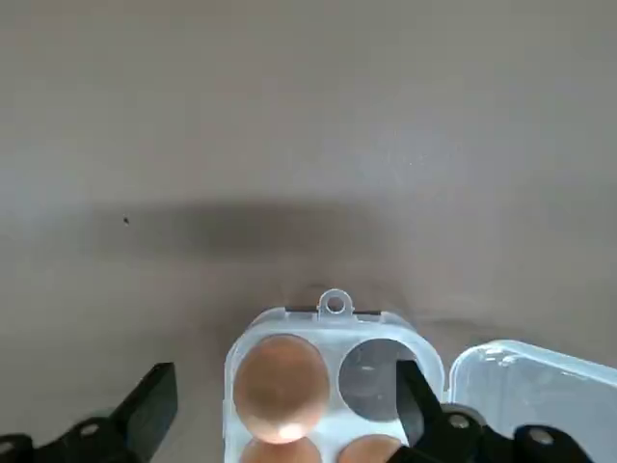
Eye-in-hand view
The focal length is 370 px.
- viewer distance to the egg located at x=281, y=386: 15.8 centimetres
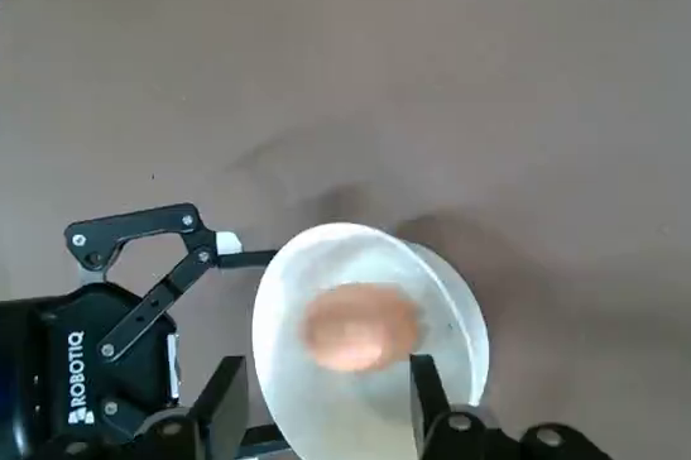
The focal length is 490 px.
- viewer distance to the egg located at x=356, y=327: 21.5 centimetres
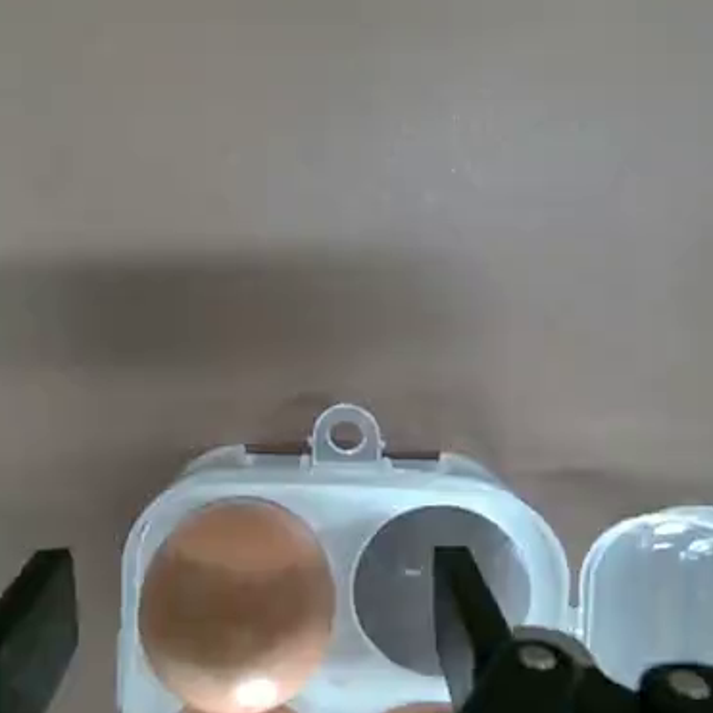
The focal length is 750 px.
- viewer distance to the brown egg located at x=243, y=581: 15.6 centimetres
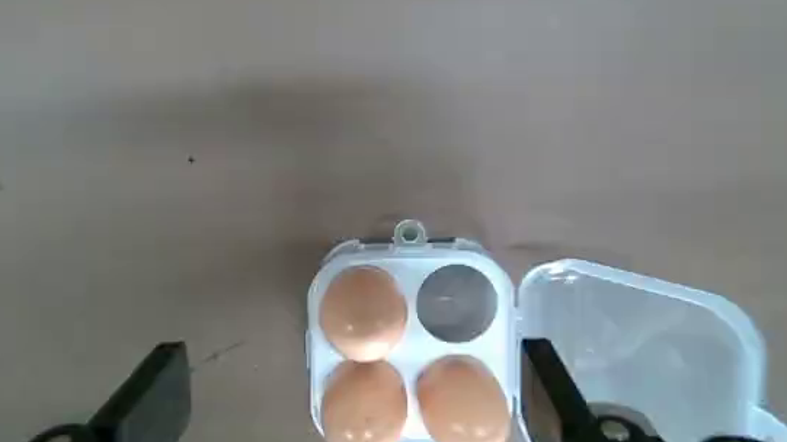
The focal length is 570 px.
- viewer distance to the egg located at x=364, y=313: 25.9 centimetres
